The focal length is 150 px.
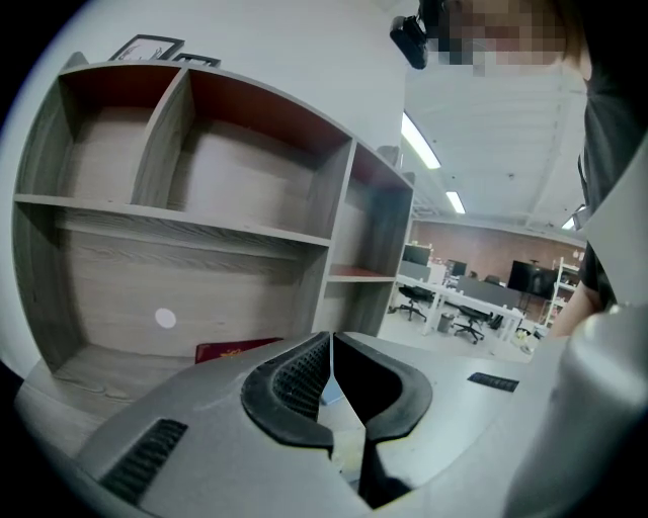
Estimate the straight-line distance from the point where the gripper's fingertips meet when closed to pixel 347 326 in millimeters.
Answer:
488

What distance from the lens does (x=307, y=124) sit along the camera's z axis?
228 millimetres

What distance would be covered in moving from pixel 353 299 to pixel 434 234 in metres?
4.763

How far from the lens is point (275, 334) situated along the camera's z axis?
39.2 centimetres

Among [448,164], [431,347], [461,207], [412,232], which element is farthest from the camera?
[412,232]

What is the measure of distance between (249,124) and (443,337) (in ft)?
9.858

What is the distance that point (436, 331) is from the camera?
6.823 ft

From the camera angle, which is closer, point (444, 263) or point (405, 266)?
point (444, 263)

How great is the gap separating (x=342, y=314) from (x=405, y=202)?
16.62 inches

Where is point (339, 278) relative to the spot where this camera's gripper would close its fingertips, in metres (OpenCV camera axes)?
(0.017, -0.013, 0.194)

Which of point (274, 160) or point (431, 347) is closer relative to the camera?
point (274, 160)

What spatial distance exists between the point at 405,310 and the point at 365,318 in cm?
292.0

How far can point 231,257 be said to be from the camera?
293 millimetres

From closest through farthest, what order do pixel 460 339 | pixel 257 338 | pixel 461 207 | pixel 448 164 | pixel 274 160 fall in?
1. pixel 274 160
2. pixel 257 338
3. pixel 460 339
4. pixel 448 164
5. pixel 461 207

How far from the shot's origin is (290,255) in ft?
1.186

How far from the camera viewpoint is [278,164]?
1.000 feet

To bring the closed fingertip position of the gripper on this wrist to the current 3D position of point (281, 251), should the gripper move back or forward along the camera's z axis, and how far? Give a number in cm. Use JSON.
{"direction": "forward", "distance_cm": 23.7}

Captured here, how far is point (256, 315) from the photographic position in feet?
1.152

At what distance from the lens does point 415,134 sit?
1.261 meters

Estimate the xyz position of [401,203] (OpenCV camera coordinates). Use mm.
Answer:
(226, -168, 426)

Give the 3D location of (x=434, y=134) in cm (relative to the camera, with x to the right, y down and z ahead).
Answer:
(150.4, -175.0, 151.8)

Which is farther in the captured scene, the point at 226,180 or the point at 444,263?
the point at 444,263

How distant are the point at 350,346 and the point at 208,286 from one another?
32.8 centimetres

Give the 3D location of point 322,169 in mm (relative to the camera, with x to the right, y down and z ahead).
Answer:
(-11, -205, 322)

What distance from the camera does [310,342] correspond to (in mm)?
93

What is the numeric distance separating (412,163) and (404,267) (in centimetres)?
194.0

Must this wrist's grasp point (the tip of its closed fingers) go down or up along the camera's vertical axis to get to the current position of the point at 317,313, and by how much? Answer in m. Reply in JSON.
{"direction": "down", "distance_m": 0.053}
